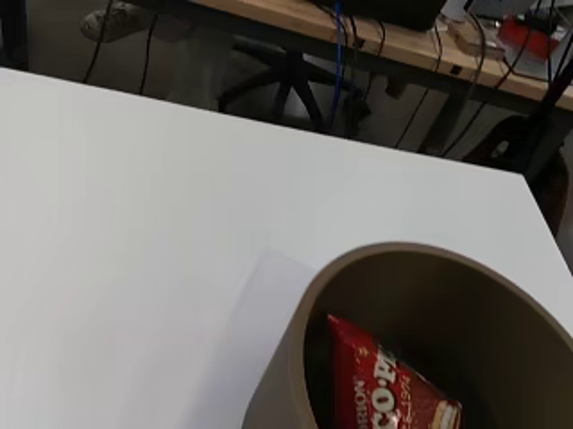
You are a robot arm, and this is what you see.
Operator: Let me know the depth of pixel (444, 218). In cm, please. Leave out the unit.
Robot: 64.6
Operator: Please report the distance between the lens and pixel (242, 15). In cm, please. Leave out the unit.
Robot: 104.2
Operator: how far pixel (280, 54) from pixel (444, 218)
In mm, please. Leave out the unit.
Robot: 1581
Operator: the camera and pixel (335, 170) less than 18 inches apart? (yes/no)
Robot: no
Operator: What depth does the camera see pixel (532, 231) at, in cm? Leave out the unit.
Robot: 68.0
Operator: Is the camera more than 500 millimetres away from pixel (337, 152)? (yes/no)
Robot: yes
